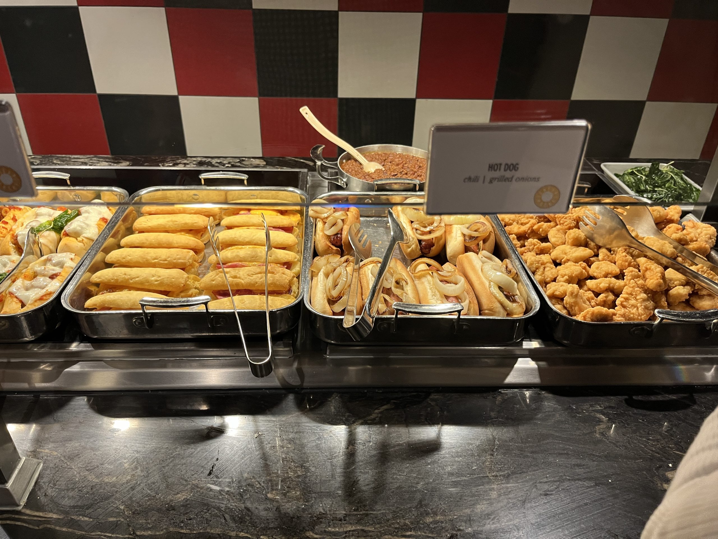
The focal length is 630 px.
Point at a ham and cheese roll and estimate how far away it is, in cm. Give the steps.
Position in the image: (154, 258)
Opposite edges: (105, 257), (196, 261)
Size in pixels = sqrt((196 - 105)**2 + (261 - 257)**2) = 91 px
Actual size ~ 14.7 cm
Distance from the camera = focal length * actual size / size in pixels = 630 * 14.7 / 91 = 101.8 cm
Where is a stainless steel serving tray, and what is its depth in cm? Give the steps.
Position in the image: (174, 317)
Opposite edges: (64, 306), (301, 280)
Size in pixels = sqrt((301 - 64)**2 + (306 - 280)**2) = 238 px
Actual size ~ 35.3 cm
Distance from the camera = focal length * actual size / size in pixels = 630 * 35.3 / 238 = 93.4 cm
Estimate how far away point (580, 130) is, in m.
0.64
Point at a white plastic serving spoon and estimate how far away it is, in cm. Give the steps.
Position in the image: (339, 141)
Opposite edges: (299, 109), (377, 169)
Size in pixels = sqrt((377 - 299)**2 + (169 - 109)**2) = 98 px
Actual size ~ 15.9 cm
Distance from the camera = focal length * actual size / size in pixels = 630 * 15.9 / 98 = 102.2 cm
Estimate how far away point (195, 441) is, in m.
0.90
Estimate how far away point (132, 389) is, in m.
0.94
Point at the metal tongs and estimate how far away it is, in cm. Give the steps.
Position in the image: (267, 361)
Opposite edges: (211, 219), (264, 376)
Size in pixels = sqrt((264 - 211)**2 + (376 - 219)**2) = 166 px
Actual size ~ 22.4 cm
Distance from the camera = focal length * actual size / size in pixels = 630 * 22.4 / 166 = 85.0 cm
